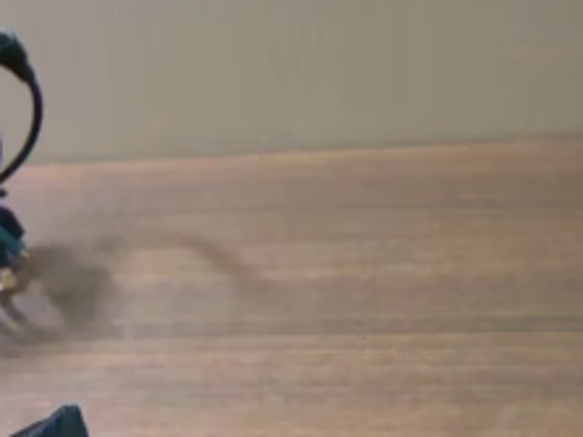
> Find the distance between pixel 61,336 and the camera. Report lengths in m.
Approximately 0.499 metres.
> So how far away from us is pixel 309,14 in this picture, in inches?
Approximately 24.1 inches.
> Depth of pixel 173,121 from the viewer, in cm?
Approximately 68.7 centimetres.
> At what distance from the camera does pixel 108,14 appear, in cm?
Approximately 65.5 centimetres.
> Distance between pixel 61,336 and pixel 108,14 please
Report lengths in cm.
Approximately 26.2 centimetres.
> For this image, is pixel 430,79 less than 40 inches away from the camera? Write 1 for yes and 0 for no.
1
